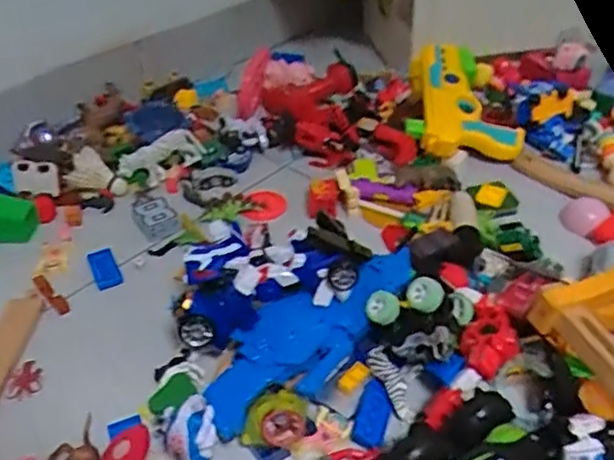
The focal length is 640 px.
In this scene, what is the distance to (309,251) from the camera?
673 millimetres

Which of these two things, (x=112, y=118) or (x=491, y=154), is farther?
(x=112, y=118)

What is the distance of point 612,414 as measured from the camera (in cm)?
52.9

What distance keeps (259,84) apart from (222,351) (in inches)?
23.61

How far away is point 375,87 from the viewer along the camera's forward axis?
3.945 ft

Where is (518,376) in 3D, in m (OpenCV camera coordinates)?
(0.212, 0.147, 0.635)

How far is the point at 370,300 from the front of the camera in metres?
0.637

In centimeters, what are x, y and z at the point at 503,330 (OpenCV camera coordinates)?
(19.2, 9.8, 62.1)

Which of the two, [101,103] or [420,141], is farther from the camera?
[101,103]

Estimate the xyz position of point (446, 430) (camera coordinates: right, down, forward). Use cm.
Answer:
(12.3, 17.7, 55.9)

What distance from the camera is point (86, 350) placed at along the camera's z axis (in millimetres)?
755

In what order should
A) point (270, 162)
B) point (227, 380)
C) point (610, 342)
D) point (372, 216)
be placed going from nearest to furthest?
1. point (610, 342)
2. point (227, 380)
3. point (372, 216)
4. point (270, 162)

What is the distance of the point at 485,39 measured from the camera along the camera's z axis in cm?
119.6

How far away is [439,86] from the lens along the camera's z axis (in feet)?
3.345

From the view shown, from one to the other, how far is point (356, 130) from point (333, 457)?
58.2cm

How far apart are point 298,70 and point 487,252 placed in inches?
24.39

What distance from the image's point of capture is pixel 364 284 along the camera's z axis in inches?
25.93

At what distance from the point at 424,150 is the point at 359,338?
414 mm

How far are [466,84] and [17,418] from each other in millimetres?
822

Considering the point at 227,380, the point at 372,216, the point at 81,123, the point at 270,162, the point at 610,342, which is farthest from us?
the point at 81,123

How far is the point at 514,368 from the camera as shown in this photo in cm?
63.2

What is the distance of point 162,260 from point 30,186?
0.257 metres

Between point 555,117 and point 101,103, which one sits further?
point 101,103
